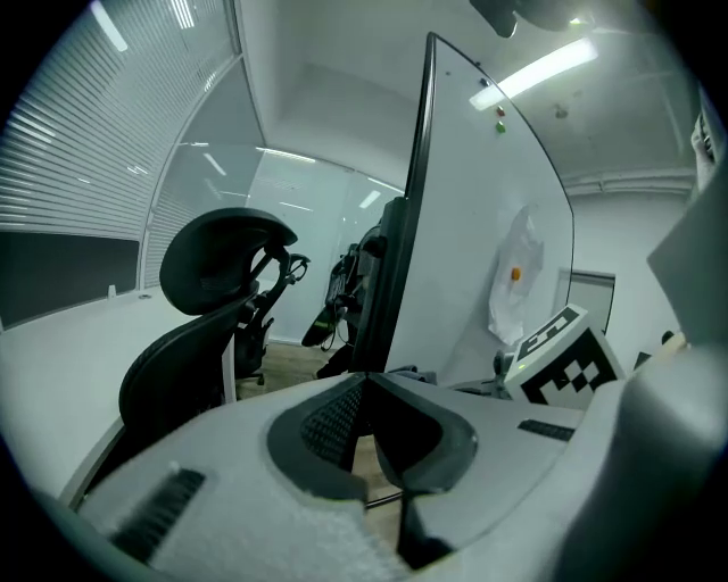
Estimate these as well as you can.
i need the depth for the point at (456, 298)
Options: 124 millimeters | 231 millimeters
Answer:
231 millimeters
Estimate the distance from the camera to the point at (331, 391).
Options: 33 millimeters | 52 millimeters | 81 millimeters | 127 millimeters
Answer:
81 millimeters
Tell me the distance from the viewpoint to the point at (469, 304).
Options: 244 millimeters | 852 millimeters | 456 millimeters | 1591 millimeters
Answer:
244 millimeters
